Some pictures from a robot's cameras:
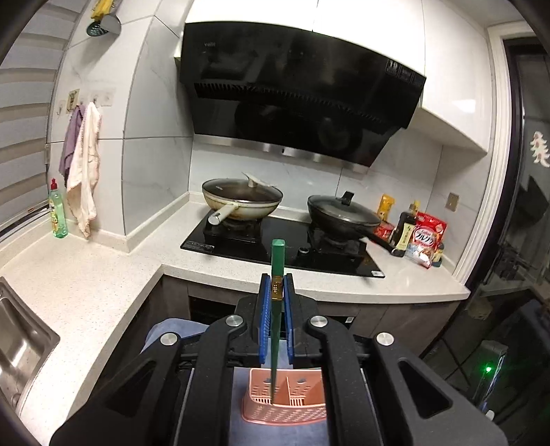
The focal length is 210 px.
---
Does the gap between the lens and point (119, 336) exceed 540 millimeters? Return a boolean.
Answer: false
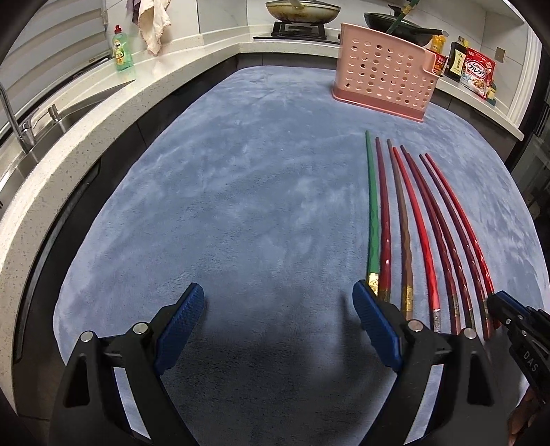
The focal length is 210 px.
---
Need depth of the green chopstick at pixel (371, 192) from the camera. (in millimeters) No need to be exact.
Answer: The photo places the green chopstick at pixel (371, 192) at a depth of 183 millimeters.
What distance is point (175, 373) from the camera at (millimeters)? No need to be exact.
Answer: From the viewpoint of this photo, point (175, 373) is 99 millimeters away.
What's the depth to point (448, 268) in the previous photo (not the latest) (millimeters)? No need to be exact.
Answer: From the lens, point (448, 268) in the previous photo (not the latest) is about 855 millimeters away.
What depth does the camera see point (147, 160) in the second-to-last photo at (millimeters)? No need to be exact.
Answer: Point (147, 160) in the second-to-last photo is at a depth of 617 millimeters.
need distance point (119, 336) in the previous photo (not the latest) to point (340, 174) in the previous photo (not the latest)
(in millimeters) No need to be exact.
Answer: The estimated distance from point (340, 174) in the previous photo (not the latest) to point (119, 336) in the previous photo (not the latest) is 1130 millimeters.
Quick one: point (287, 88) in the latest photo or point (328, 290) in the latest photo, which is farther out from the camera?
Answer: Comparing point (328, 290) in the latest photo with point (287, 88) in the latest photo, the object at greater depth is point (287, 88) in the latest photo.
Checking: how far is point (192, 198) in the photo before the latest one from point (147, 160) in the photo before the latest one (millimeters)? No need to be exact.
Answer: The real-world distance between point (192, 198) in the photo before the latest one and point (147, 160) in the photo before the latest one is approximately 492 millimeters.
